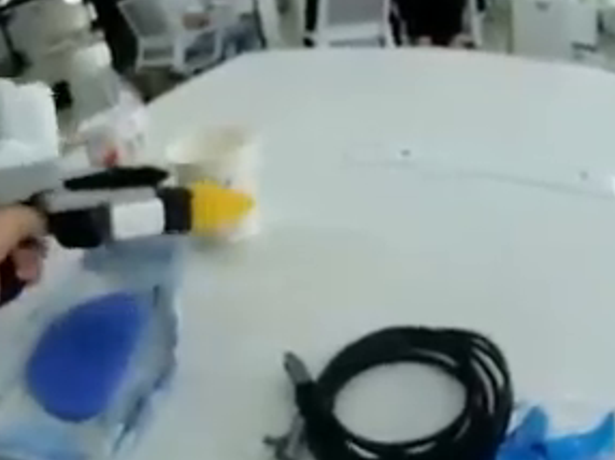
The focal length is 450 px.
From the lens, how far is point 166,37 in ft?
8.679

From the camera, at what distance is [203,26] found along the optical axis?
276.7cm

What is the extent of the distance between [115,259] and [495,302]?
0.284 meters

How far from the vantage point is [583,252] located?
31.1 cm

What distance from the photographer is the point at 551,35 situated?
2.428 meters

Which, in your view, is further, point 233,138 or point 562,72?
point 562,72

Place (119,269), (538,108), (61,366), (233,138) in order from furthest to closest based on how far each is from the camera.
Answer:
(538,108) > (233,138) > (119,269) > (61,366)

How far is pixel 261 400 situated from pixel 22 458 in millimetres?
134

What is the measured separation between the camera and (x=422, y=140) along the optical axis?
500mm

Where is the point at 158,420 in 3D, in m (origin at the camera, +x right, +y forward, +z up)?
(-0.080, 0.225, -0.104)

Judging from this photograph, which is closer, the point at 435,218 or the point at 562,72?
the point at 435,218

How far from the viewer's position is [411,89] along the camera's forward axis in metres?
0.677

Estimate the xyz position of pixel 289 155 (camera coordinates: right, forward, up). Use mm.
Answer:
(-19, 501, 82)

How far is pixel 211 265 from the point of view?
0.344 meters

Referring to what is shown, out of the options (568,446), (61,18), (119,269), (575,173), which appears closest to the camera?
(568,446)

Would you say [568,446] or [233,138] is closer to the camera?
[568,446]

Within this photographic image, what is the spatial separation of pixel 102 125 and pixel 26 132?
0.464ft

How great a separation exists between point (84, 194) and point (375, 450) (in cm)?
20.3

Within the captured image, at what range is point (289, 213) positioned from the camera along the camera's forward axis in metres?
0.395

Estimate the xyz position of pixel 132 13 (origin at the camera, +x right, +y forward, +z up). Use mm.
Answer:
(-1069, 2611, 1464)

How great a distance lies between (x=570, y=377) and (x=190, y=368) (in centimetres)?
22.7

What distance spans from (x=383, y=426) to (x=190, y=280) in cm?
18.4

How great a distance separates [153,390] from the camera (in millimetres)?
236
